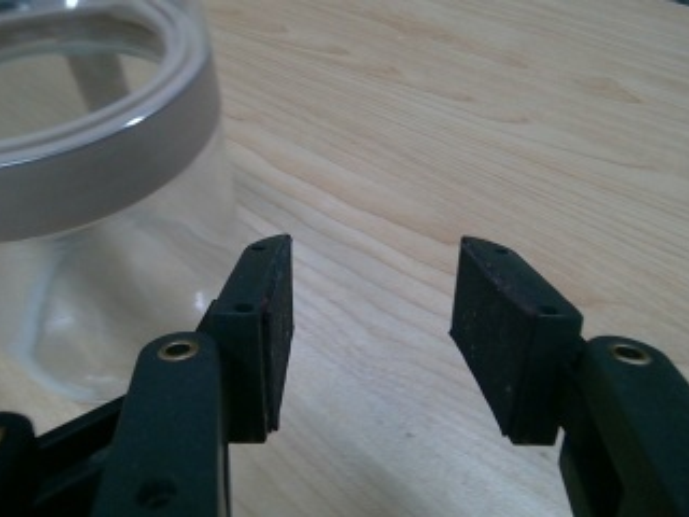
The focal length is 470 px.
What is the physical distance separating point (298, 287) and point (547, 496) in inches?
4.03

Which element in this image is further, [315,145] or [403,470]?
[315,145]

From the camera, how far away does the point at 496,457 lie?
0.138 m

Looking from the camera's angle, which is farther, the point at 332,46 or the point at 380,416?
the point at 332,46

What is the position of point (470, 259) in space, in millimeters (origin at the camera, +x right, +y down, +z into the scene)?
(26, 0, 97)

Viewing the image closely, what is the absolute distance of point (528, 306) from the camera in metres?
0.076

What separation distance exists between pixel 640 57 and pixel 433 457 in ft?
0.995

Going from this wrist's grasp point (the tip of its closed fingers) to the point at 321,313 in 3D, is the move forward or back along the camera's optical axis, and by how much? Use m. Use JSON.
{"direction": "forward", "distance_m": 0.054}

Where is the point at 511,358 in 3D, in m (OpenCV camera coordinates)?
(0.028, 0.017, 0.080)

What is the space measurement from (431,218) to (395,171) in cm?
3.3

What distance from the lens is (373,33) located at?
1.014ft

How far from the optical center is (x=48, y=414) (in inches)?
5.43

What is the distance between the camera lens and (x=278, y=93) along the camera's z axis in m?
0.257

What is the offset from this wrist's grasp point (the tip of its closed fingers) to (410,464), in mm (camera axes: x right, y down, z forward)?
(12, 53, 23)

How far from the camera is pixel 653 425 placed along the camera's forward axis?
5.6cm

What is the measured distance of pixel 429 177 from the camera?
0.218 meters

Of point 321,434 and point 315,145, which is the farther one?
point 315,145

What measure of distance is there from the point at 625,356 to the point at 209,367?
0.199 ft

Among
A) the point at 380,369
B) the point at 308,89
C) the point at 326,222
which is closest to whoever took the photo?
the point at 380,369

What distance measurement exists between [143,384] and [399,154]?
0.615 feet

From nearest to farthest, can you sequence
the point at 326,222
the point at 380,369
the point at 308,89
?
1. the point at 380,369
2. the point at 326,222
3. the point at 308,89

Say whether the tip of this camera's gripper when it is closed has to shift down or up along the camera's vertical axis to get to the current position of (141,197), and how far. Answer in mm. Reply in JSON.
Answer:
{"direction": "up", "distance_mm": 19}

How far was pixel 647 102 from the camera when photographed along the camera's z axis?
27.0cm

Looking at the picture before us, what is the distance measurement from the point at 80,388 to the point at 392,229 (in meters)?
0.126

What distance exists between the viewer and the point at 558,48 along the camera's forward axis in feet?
1.009

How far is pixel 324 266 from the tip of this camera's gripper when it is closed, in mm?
70

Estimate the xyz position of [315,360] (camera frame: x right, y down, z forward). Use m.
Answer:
(-0.010, 0.034, 0.155)
